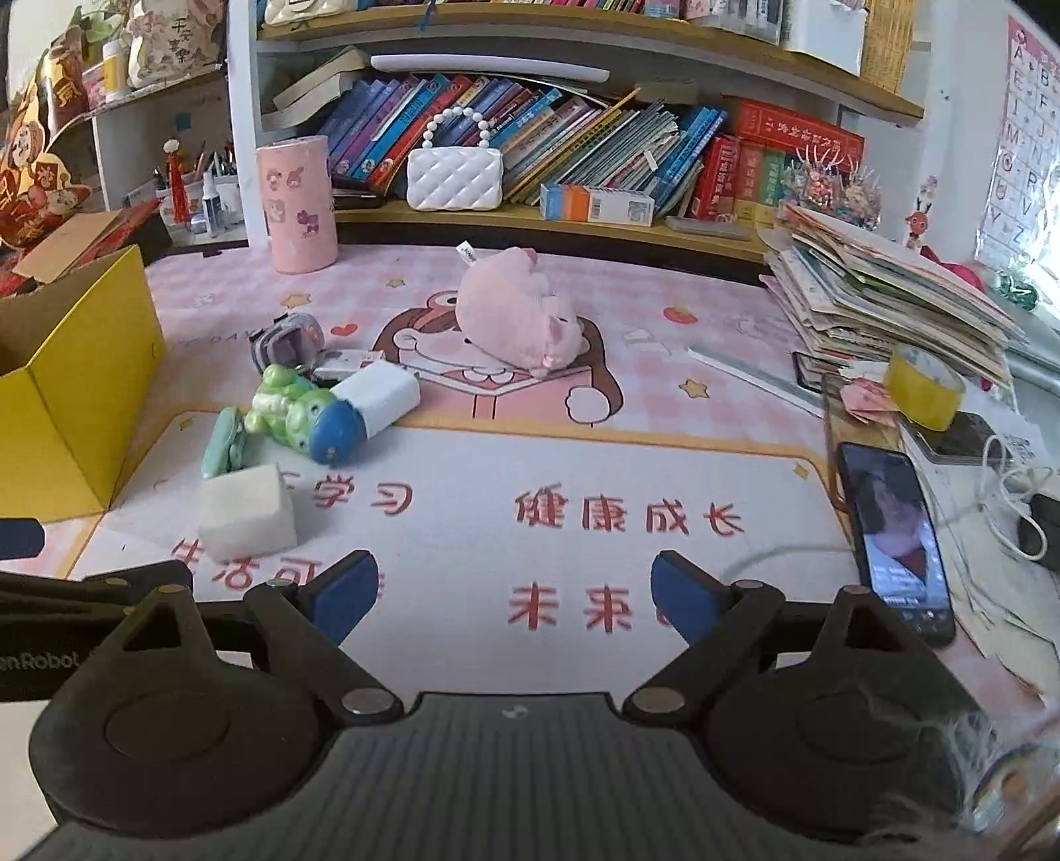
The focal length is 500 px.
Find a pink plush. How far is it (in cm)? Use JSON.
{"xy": [521, 312], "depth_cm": 35.9}
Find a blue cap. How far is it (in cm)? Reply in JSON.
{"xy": [337, 434], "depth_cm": 28.2}
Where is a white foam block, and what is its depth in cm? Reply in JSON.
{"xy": [249, 514], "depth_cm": 23.1}
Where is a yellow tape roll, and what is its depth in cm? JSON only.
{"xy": [925, 388], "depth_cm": 32.7}
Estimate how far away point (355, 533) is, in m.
0.262
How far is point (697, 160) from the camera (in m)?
0.573
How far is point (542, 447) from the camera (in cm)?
32.2
